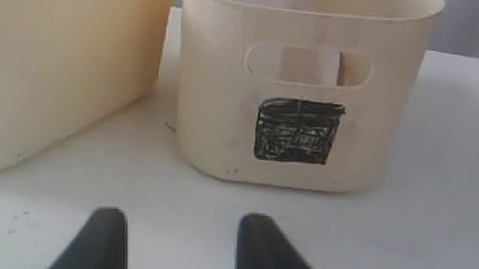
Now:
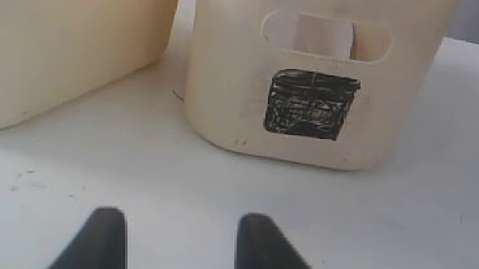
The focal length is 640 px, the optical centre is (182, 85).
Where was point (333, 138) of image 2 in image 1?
[323, 162]
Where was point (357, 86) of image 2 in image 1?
[341, 111]
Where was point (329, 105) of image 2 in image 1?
[316, 131]
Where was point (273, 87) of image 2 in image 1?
[261, 116]
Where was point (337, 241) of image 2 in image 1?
[332, 265]
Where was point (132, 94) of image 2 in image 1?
[125, 128]
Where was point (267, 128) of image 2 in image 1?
[257, 155]
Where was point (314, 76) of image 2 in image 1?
[299, 103]
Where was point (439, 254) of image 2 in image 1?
out of view
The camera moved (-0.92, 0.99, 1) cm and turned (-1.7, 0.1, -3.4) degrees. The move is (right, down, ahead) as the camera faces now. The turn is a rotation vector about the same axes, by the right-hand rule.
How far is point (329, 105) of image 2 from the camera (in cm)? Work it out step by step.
In image 1: (316, 131)
Lens distortion: small
With the camera's turn undone = (316, 131) rotated by (1.7, -0.1, 3.4) degrees = (312, 120)
Shift in x = 312 − 329 = -17 px
Pixels from centre = 312 − 182 = 130 px
Depth = (focal length × move right − pixels from centre × move ahead) / shift = (640 × (-0.92) − 130 × 1) / (-17) = (-588.8 − 130) / (-17) = -718.8 / (-17) = 42.3 cm
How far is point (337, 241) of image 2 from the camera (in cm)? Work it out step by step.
In image 1: (332, 265)
Lens distortion: small
With the camera's turn undone = (332, 265) rotated by (1.7, -0.1, 3.4) degrees = (319, 253)
Shift in x = 319 − 337 = -18 px
Pixels from centre = 319 − 182 = 137 px
Depth = (focal length × move right − pixels from centre × move ahead) / shift = (640 × (-0.92) − 137 × 1) / (-18) = (-588.8 − 137) / (-18) = -725.8 / (-18) = 40.3 cm
